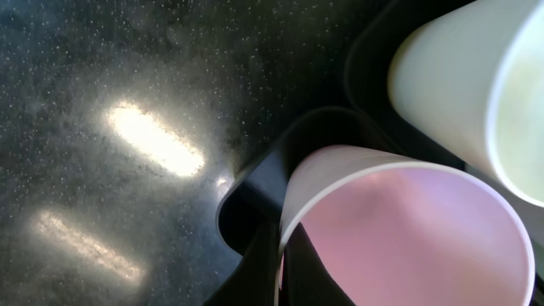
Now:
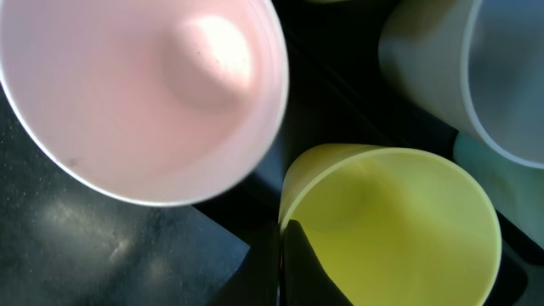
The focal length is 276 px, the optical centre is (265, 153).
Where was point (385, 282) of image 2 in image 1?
out of view
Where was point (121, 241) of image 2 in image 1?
out of view
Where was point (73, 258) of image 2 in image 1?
out of view
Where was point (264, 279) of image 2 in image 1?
on the gripper
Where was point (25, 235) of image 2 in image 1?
out of view
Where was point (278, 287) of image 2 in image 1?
on the gripper
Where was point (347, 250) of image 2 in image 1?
out of view
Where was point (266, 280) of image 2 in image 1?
on the gripper
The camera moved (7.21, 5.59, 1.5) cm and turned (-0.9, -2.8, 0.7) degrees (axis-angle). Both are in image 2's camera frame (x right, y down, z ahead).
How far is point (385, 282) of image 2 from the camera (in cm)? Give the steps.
In image 1: out of view, so can't triangulate
Depth ≈ 13.3 cm
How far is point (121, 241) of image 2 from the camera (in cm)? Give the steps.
In image 1: out of view, so can't triangulate
Depth ≈ 18.5 cm
